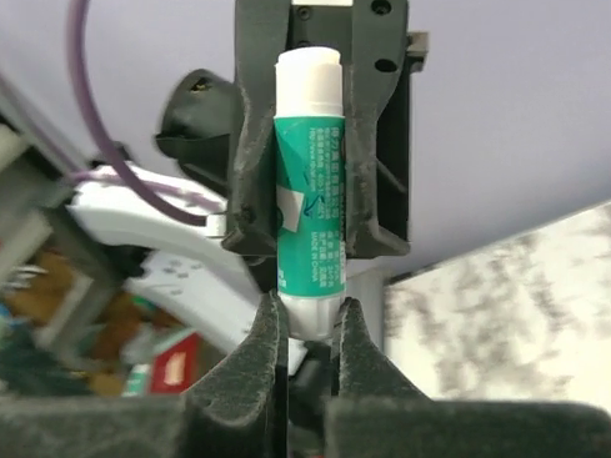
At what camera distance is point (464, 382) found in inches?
22.64

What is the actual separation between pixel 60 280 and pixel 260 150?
8.114 feet

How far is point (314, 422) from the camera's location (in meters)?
0.54

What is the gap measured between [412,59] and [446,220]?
1.923 ft

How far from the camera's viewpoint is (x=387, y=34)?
6.84 inches

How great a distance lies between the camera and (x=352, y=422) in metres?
0.04

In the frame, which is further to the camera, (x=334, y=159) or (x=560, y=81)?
(x=560, y=81)

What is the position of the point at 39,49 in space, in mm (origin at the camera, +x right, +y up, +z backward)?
(-351, 238, -678)

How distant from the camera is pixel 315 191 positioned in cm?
12.3

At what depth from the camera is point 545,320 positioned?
570 millimetres

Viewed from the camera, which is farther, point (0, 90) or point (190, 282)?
point (0, 90)

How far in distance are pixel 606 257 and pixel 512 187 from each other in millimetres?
171

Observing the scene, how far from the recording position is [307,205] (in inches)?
4.85

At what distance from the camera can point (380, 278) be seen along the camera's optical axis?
814 mm

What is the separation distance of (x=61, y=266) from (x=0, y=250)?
1.006 feet

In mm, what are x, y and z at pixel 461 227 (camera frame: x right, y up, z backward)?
(247, 2, -758)

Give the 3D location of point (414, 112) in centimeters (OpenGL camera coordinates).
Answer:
(14.8, 15.7, -65.9)

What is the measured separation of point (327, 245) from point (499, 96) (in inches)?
23.19

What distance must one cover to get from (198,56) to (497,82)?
1.277 feet

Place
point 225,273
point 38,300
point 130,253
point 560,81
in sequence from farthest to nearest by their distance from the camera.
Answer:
point 38,300 → point 560,81 → point 225,273 → point 130,253

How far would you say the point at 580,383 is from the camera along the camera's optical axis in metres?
0.49

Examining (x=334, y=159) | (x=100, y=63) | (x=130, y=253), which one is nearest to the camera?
(x=334, y=159)

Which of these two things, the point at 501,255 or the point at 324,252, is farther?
the point at 501,255
